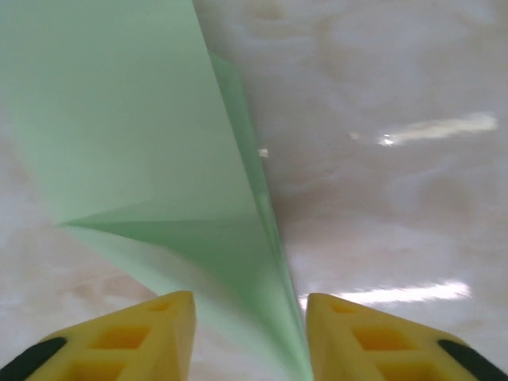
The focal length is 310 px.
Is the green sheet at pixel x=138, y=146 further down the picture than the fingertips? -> no
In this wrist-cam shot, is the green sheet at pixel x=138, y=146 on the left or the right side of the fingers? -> left
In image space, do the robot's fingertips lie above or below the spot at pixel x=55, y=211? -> below
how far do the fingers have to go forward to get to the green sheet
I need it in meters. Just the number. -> 0.050
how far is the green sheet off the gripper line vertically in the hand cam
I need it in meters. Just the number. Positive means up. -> 0.034
